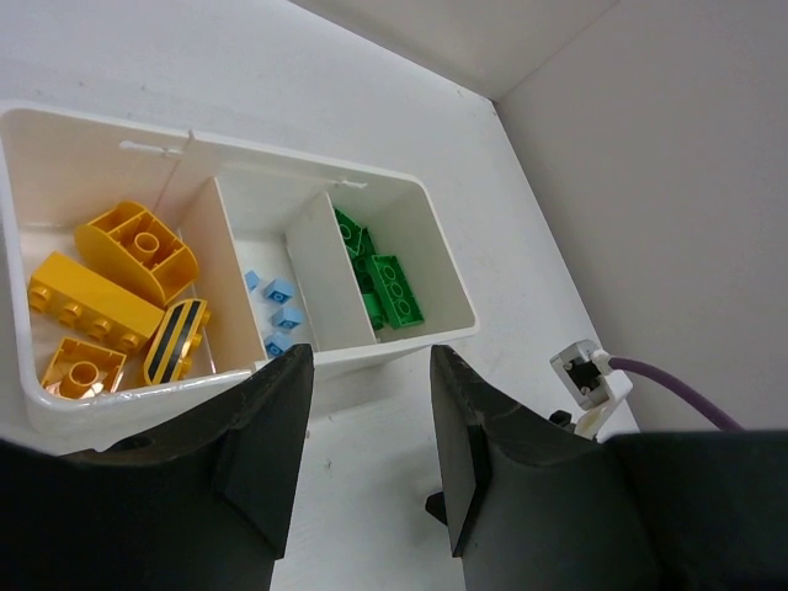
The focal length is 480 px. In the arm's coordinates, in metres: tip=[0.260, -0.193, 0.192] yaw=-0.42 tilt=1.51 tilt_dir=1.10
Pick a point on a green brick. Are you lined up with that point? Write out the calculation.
Green brick: pixel (392, 288)
Going straight down, the gripper lands at: (172, 479)
Offset right in the picture ≈ 0.120 m
Offset up in the picture ≈ 0.161 m
Picture right, in the arm's axes = (cos(yaw), sin(yaw)) = (cos(-0.42), sin(-0.42)) = (0.913, -0.408)
Picture up, in the arm's axes = (-sin(yaw), cos(yaw)) = (0.408, 0.913)
Move = offset right × picture right + offset up × picture up = 0.120 × (0.913, -0.408) + 0.161 × (0.408, 0.913) = (0.175, 0.098) m
New position = tip + move = (0.260, -0.193) + (0.175, 0.098) = (0.435, -0.095) m
Length of the move = √(0.175² + 0.098²) = 0.201 m
Lined up (within 0.02 m)? 0.201 ≥ 0.02, so no
